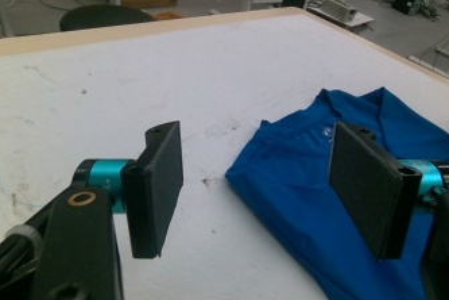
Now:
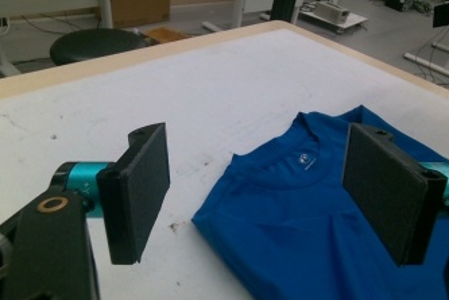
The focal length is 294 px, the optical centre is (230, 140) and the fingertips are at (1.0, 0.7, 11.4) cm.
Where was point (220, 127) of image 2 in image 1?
[245, 97]
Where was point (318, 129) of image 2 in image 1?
[341, 106]
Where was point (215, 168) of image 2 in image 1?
[243, 132]
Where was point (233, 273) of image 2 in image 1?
[265, 226]
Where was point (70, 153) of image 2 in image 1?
[101, 108]
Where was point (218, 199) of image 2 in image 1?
[248, 160]
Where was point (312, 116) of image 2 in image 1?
[334, 94]
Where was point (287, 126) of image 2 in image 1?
[311, 101]
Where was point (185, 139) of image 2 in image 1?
[212, 105]
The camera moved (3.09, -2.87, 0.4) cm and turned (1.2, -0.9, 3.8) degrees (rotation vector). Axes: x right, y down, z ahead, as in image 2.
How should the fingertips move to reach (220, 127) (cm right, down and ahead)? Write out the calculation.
Match in image 1: (245, 97)
Lens distortion: small
Corrected for the turn = (245, 97) rotated by (-1.2, 0.9, -3.8) degrees = (247, 102)
Shift in x = 247 − 220 = 27 px
Pixels from centre = 247 − 230 = 17 px
Depth = (focal length × move right − pixels from centre × move ahead) ÷ shift = (294 × 3.09 − 17 × 0.4) ÷ 27 = (908.46 − 6.8) ÷ 27 = 901.66 ÷ 27 = 33.4 cm
Right of the camera = (x − centre x) × depth ÷ focal length = (220 − 230) × 33.4 ÷ 294 = -1.1 cm
Down from the camera = (y − centre y) × depth ÷ focal length = (127 − 140) × 33.4 ÷ 294 = -1.5 cm
Offset = (right, down, depth) − fingertips = (-1.1, -1.5, 33.4) − (1.0, 0.7, 11.4) = (-2.1, -2.2, 22.0) cm
Is that point where the fingertips would close? no
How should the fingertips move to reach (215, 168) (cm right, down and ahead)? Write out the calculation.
Match in image 1: (243, 132)
Lens distortion: small
Corrected for the turn = (243, 132) rotated by (-1.2, 0.9, -3.8) degrees = (247, 137)
Shift in x = 247 − 215 = 32 px
Pixels from centre = 247 − 230 = 17 px
Depth = (focal length × move right − pixels from centre × move ahead) ÷ shift = (294 × 3.09 − 17 × 0.4) ÷ 32 = (908.46 − 6.8) ÷ 32 = 901.66 ÷ 32 = 28.2 cm
Right of the camera = (x − centre x) × depth ÷ focal length = (215 − 230) × 28.2 ÷ 294 = -1.4 cm
Down from the camera = (y − centre y) × depth ÷ focal length = (168 − 140) × 28.2 ÷ 294 = 2.7 cm
Offset = (right, down, depth) − fingertips = (-1.4, 2.7, 28.2) − (1.0, 0.7, 11.4) = (-2.4, 2.0, 16.8) cm
Is that point where the fingertips would close? no
